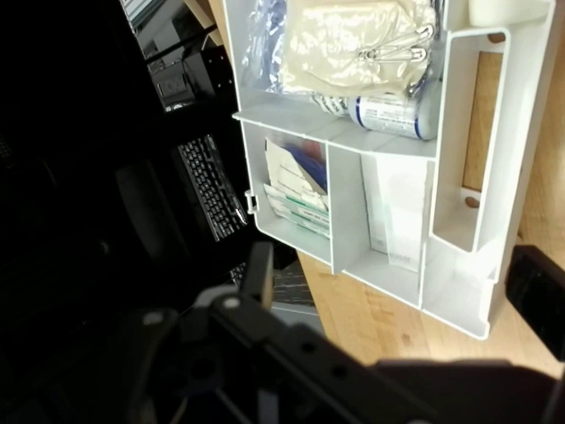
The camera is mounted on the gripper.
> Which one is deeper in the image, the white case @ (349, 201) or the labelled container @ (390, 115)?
white case
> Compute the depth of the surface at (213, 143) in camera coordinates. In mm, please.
900
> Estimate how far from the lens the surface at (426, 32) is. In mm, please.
207
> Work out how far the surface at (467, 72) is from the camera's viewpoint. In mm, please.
213
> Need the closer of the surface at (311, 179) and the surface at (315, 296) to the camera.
surface at (311, 179)
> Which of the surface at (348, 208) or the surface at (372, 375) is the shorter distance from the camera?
surface at (372, 375)
